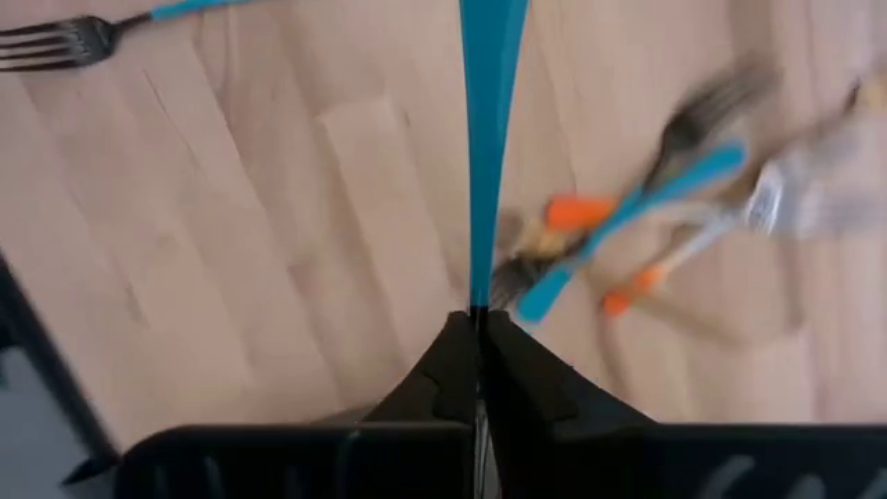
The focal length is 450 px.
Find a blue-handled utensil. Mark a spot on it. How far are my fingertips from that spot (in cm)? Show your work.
Where the fingertips would meet: pixel (483, 329), depth ≈ 10.9 cm
Blue-handled utensil: pixel (718, 165), depth ≈ 27.9 cm
Forward = object depth - fingertip depth = 27.9 - 10.9 = 17.0 cm
Right of the fingertips ≈ 16.4 cm
Down from the fingertips ≈ -7.3 cm
Straight-line distance = √(forward² + right² + down²) = √(17.0² + 16.4² + (-7.3)²) = 24.7 cm
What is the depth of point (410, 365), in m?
0.296
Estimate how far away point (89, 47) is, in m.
0.231
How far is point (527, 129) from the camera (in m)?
0.267
